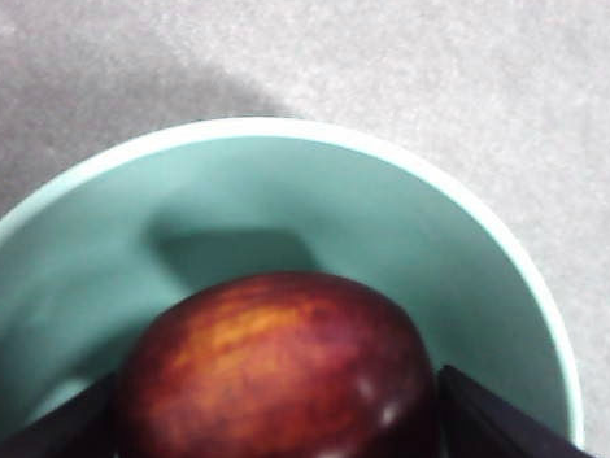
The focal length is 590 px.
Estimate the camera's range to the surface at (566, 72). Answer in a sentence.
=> In this image, the depth of the surface at (566, 72) is roughly 7.1 inches.
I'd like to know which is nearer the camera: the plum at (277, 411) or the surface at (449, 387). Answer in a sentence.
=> Between the plum at (277, 411) and the surface at (449, 387), the one that comes first in depth is the plum at (277, 411).
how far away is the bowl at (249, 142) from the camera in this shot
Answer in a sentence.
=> Measured from the camera, the bowl at (249, 142) is 4.1 inches away.
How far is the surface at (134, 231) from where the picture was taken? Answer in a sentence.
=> Relative to the camera, the surface at (134, 231) sits at a depth of 5.0 inches.
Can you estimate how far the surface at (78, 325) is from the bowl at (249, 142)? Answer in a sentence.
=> The bowl at (249, 142) and the surface at (78, 325) sit about 2.7 inches from each other.
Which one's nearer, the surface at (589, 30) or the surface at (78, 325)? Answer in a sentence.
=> Of the surface at (589, 30) and the surface at (78, 325), nearest the camera position is the surface at (78, 325).
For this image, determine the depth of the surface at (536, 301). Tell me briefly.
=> The surface at (536, 301) is at a depth of 4.5 inches.
